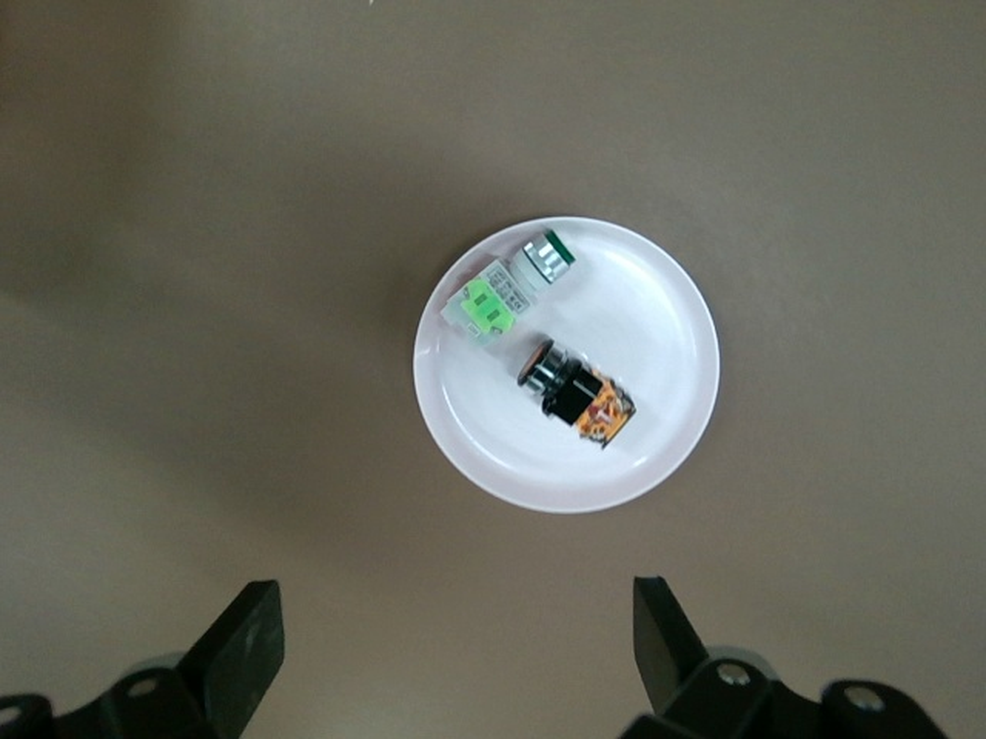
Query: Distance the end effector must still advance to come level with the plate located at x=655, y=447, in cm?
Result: 21.4 centimetres.
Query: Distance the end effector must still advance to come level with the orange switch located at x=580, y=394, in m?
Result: 0.192 metres.
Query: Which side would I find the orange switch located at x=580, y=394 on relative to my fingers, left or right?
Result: Right.
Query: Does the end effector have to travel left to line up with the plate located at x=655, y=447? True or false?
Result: False.
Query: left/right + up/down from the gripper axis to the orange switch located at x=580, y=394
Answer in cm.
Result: 6.2 centimetres right, then 2.4 centimetres up.
